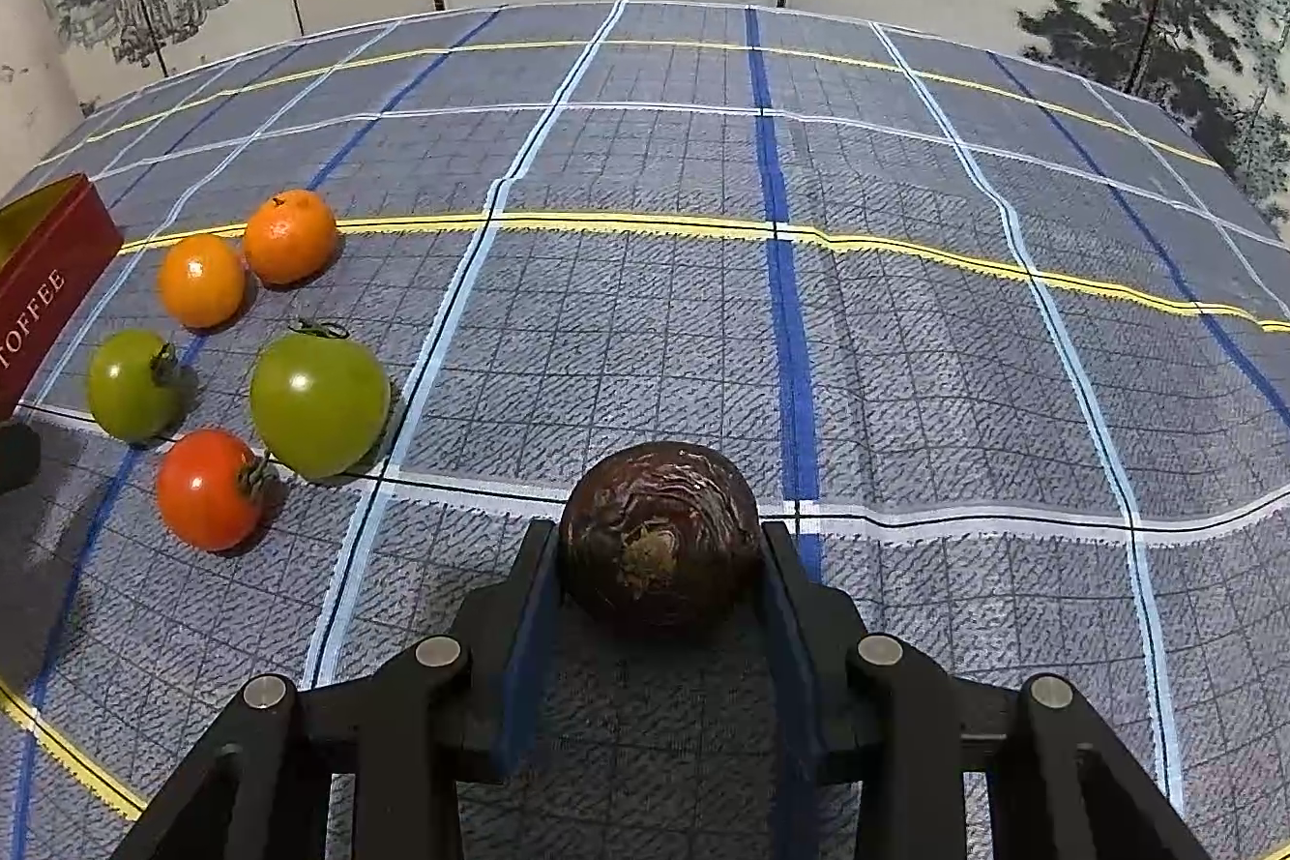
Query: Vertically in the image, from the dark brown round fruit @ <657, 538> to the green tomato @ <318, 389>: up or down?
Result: up
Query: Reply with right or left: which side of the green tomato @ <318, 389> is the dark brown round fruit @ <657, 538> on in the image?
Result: right
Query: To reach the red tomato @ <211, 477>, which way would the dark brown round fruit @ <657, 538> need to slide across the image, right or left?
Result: left
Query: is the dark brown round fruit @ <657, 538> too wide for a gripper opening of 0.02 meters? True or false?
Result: true
